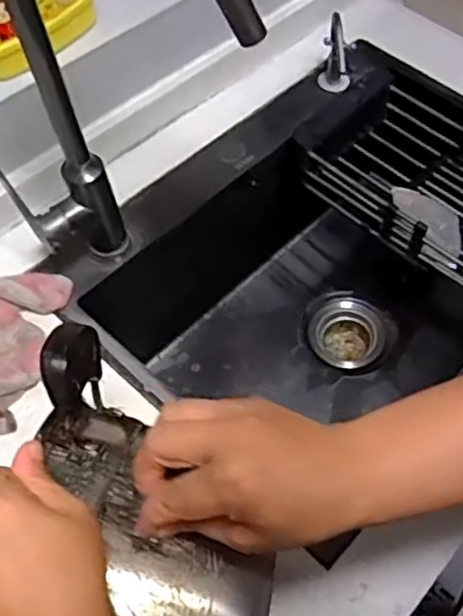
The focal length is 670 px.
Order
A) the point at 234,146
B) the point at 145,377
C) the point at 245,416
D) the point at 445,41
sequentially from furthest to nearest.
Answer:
the point at 445,41
the point at 234,146
the point at 145,377
the point at 245,416

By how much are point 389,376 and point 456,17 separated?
1.651ft

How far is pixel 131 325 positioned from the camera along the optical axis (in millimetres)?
950

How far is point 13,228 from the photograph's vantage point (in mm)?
776

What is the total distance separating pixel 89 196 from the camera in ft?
2.235

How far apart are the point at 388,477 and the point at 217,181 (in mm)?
537

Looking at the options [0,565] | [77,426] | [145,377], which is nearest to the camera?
[0,565]

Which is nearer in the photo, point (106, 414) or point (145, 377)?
point (106, 414)

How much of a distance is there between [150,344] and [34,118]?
0.352 m

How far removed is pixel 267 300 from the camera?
94.5 centimetres

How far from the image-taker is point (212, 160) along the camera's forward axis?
2.719 ft

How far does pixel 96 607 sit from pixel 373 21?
0.838 metres

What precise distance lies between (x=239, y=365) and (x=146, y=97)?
1.174 ft

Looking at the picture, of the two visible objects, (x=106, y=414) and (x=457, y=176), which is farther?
(x=457, y=176)

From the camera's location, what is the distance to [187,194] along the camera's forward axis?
81.3 cm

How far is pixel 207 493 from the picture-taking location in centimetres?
32.6

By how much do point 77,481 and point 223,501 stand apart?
4.17 inches

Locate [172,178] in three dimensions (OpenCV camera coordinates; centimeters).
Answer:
(-6.9, -15.6, 81.5)

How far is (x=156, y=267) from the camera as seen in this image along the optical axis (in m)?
0.947

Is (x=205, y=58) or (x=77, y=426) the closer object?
(x=77, y=426)

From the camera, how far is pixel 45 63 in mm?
559

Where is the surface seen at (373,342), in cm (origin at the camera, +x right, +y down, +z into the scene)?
(19.9, 4.8, 92.3)

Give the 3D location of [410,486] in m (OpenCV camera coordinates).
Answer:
(0.095, 0.095, 0.349)
